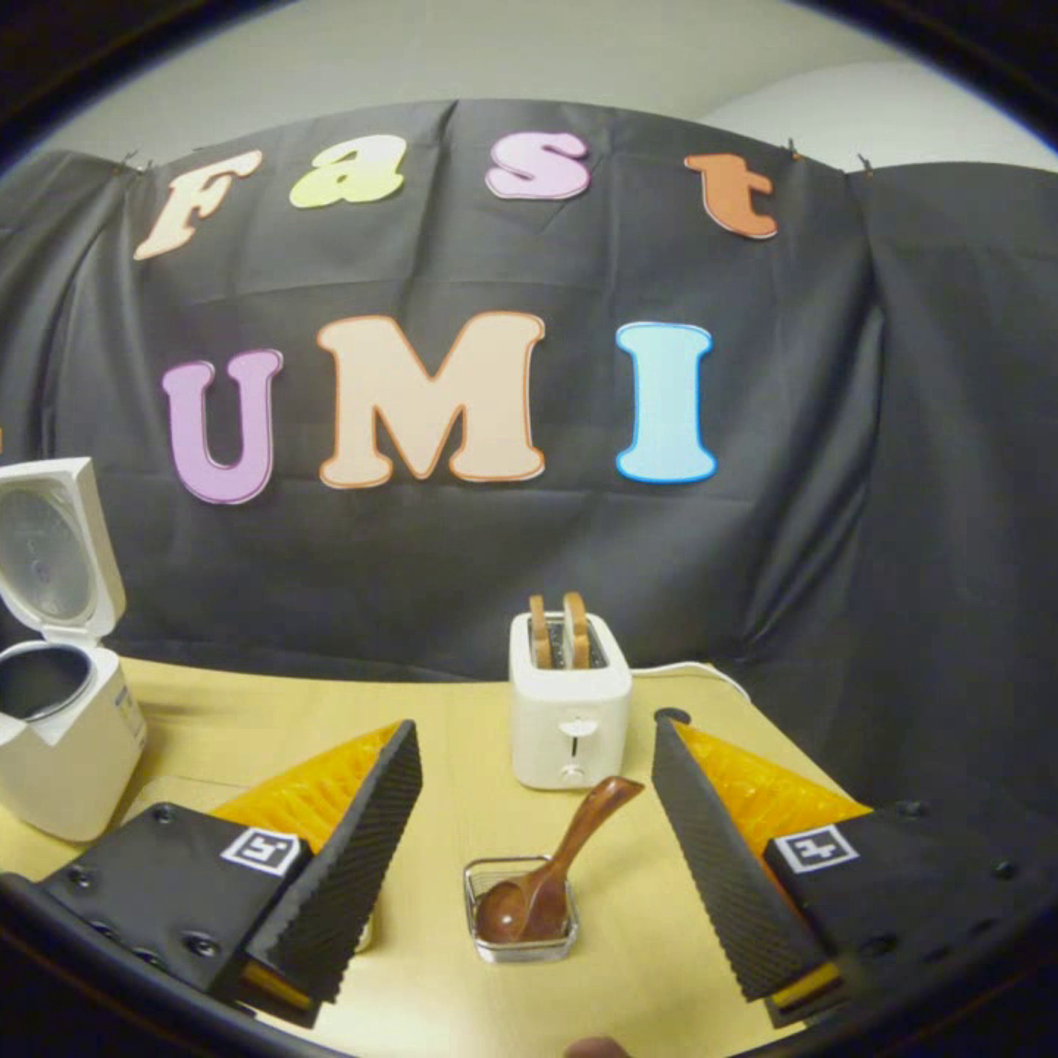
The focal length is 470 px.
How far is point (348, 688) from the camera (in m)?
0.66
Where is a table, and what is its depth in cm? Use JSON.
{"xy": [279, 722], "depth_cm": 54.4}
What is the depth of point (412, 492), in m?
0.75
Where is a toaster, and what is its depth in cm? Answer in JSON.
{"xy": [570, 703], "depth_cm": 43.6}
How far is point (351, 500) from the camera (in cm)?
74.3
